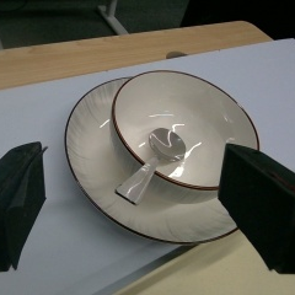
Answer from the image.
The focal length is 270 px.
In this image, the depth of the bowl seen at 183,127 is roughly 0.253 m.
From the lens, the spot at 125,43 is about 0.426 m away.
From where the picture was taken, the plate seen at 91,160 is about 0.238 m away.
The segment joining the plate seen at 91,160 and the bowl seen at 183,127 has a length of 0.090 m.
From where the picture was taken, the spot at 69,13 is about 1.621 m away.
